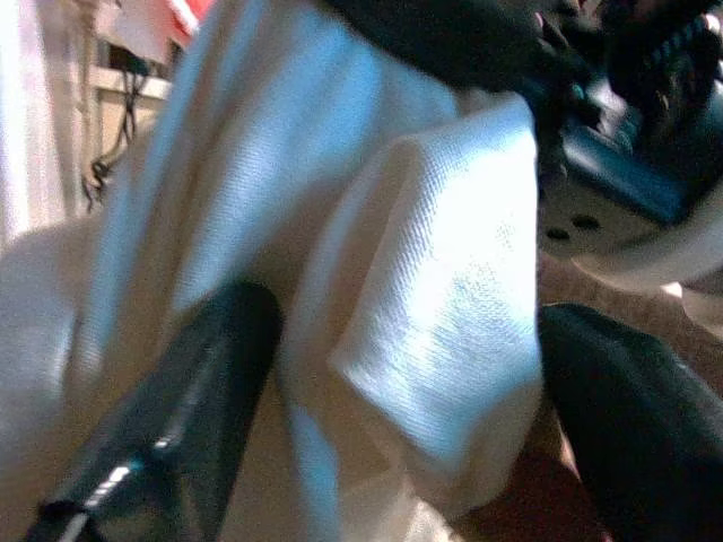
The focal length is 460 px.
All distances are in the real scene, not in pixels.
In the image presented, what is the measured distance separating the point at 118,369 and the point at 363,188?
0.06m

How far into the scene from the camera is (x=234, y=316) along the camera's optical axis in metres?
0.08

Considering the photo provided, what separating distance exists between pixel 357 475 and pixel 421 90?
0.07 meters

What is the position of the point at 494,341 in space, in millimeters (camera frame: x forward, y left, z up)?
(74, -21, -11)

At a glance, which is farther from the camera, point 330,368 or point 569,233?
point 569,233

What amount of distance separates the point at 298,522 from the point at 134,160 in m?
0.08

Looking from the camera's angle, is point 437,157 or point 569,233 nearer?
point 437,157

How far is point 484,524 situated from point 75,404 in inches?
3.16

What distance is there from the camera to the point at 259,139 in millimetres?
88

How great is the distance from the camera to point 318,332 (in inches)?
3.18

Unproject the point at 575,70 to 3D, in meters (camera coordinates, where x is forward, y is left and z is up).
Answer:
(0.092, -0.042, 0.040)

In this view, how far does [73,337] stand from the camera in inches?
3.61

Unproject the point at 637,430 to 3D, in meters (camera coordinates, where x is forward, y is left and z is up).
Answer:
(0.064, -0.038, -0.022)

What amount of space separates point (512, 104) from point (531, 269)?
32mm

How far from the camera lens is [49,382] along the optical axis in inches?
3.53

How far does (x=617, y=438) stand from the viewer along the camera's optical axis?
6.8cm

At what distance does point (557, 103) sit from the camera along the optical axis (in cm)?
9.3

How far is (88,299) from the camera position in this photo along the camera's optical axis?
0.09 m

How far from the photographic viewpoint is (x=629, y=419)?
0.214 ft
